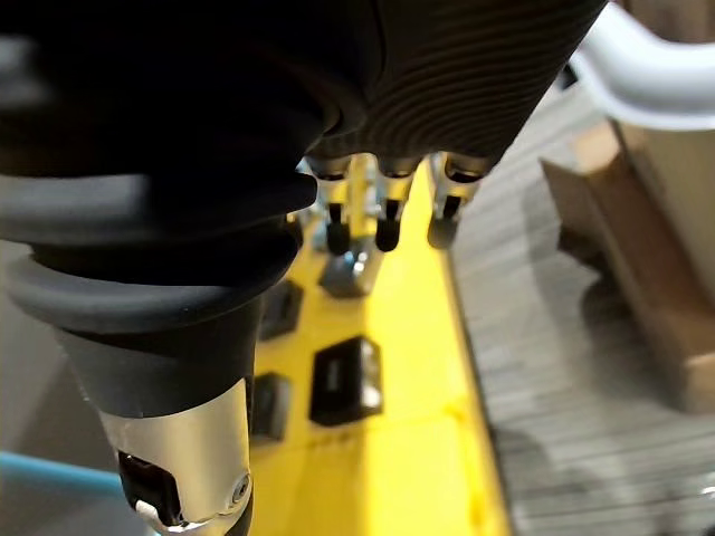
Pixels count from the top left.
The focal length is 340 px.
If I'm looking through this camera, how far away is the spot at (x=378, y=400)? Answer in metres.
Answer: The depth is 0.472 m.
Report the depth value at the spot at (x=299, y=199). Answer in metres.
Answer: Somewhere near 0.061 m.
Quick one: depth of the spot at (x=441, y=111)? Answer in metres.
Answer: 0.069 m or so.
Tell me the distance from the viewpoint to the spot at (x=351, y=261). Answer in metres.
Answer: Estimated at 0.603 m.
